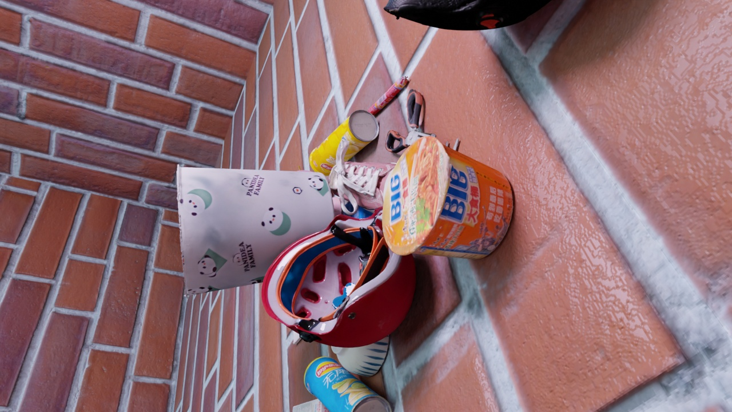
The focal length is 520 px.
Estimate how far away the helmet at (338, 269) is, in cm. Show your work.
Opposite edges: (261, 284), (415, 284)
Real size across the line of sight: about 23.4 cm
Size in the image = 415 - 261 = 154 px
Distance = focal length * real size / size in the image = 520 * 23.4 / 154 = 79.0 cm
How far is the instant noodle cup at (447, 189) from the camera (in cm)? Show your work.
Opposite edges: (383, 197), (513, 197)
Real size across the line of sight: about 16.4 cm
Size in the image = 513 - 383 = 130 px
Distance = focal length * real size / size in the image = 520 * 16.4 / 130 = 65.6 cm
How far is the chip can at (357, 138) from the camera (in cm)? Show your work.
Opposite edges: (315, 171), (374, 116)
Real size across the line of sight: about 17.5 cm
Size in the image = sqrt((374 - 315)^2 + (171 - 116)^2) = 81 px
Distance = focal length * real size / size in the image = 520 * 17.5 / 81 = 112.3 cm
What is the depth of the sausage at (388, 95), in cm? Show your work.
Opposite edges: (407, 77), (371, 114)
Real size across the line of sight: about 10.2 cm
Size in the image = sqrt((407 - 371)^2 + (114 - 77)^2) = 52 px
Distance = focal length * real size / size in the image = 520 * 10.2 / 52 = 102.0 cm
